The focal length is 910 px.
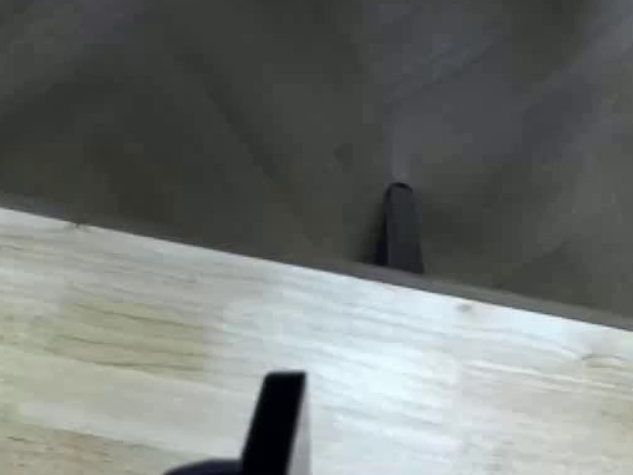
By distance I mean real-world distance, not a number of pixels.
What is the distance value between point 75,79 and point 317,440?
0.779 m

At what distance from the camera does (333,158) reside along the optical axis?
121.9 cm

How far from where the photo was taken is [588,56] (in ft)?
3.819

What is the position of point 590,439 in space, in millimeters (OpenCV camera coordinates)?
(175, 129, 565)

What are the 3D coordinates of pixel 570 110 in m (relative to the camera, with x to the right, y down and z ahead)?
(0.331, -0.166, 1.184)

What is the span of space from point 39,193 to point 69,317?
73.5cm

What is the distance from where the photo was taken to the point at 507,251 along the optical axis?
123.8 centimetres

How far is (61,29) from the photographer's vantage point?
3.922 feet

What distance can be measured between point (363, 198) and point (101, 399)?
2.301 ft

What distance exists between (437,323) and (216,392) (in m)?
0.144

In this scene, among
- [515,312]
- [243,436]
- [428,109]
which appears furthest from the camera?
[428,109]

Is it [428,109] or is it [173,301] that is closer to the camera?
[173,301]

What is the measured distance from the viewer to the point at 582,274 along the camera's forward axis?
1241 millimetres

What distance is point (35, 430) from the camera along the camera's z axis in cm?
58.5

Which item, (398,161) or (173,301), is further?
(398,161)

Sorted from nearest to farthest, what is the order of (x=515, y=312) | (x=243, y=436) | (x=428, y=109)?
(x=515, y=312) → (x=243, y=436) → (x=428, y=109)

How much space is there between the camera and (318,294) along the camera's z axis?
54.6 cm

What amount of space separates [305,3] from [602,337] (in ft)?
2.428

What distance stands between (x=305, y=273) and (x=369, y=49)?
69.0 centimetres

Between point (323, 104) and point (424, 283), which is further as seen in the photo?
point (323, 104)

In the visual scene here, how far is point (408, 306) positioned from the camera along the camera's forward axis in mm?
545

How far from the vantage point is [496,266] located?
1.245 meters

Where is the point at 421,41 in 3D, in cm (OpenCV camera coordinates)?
(13.5, -24.7, 117.2)
